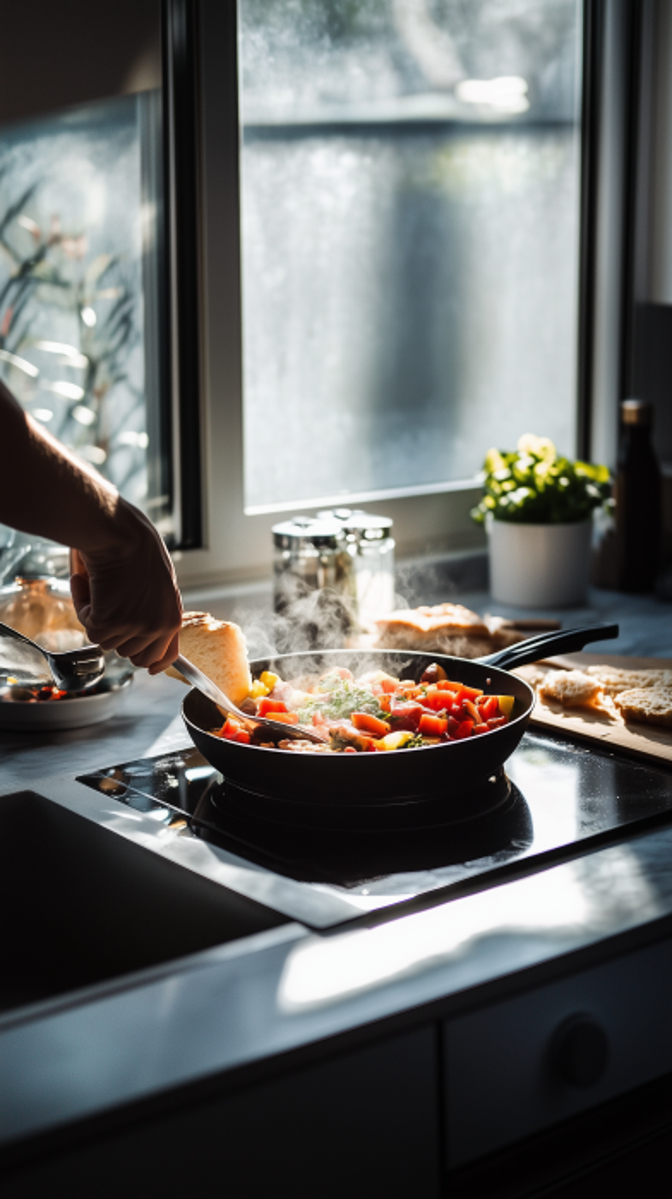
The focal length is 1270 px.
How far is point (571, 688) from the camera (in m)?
1.476
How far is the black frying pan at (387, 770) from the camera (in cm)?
110.4
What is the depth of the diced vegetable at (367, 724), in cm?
123.1
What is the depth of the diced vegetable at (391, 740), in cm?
118.3
